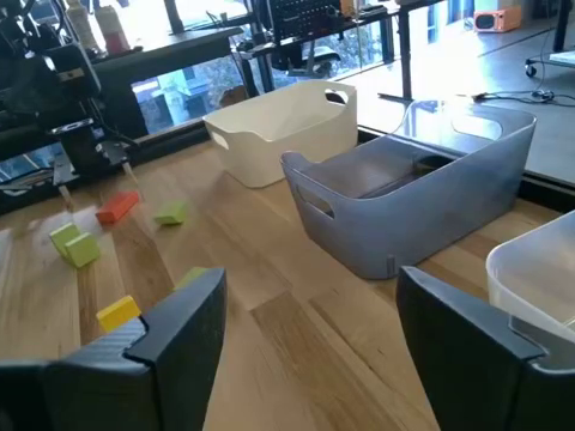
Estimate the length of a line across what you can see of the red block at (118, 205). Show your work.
Actual size ≈ 6.3 cm
Edges: (101, 222), (133, 191)
Size in pixels = √((133 − 101)² + (222 − 191)²) = 45 px
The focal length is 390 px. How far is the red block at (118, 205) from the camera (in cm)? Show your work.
Distance from the camera = focal length × actual size ÷ size in pixels = 390 × 6.3 ÷ 45 = 54.6 cm
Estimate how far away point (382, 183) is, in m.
0.448
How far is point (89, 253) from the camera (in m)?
0.438
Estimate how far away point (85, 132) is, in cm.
64.4
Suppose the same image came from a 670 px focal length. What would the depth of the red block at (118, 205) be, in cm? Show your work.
Distance from the camera = focal length × actual size ÷ size in pixels = 670 × 6.3 ÷ 45 = 93.8 cm
